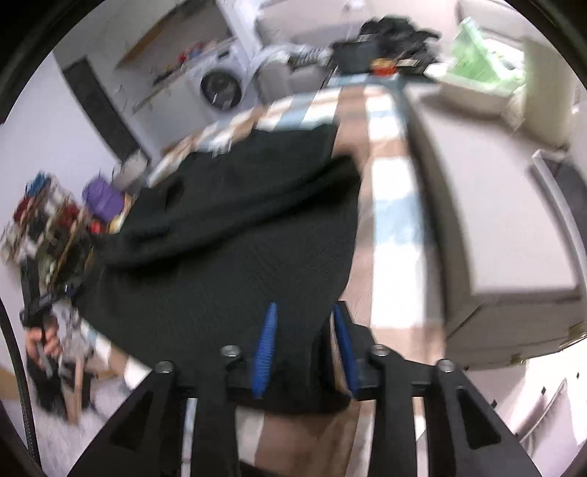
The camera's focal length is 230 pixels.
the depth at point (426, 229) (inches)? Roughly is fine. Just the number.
7
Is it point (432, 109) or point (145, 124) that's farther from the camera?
point (145, 124)
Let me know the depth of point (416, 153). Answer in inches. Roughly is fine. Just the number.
10
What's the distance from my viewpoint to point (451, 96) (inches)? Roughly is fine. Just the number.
7
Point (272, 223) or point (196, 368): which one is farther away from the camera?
point (272, 223)
